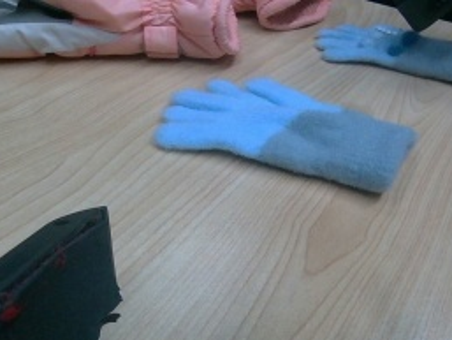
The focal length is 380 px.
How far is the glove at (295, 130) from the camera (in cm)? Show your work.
True size ~ 13.4 cm
Edges: (170, 104), (406, 153)
Apparent size = sqrt((406 - 170)**2 + (153 - 104)**2) = 241 px
Distance = focal length * true size / apparent size = 380 * 13.4 / 241 = 21.1 cm
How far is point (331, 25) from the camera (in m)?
0.354
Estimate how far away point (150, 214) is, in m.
0.167
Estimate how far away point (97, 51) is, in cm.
25.7
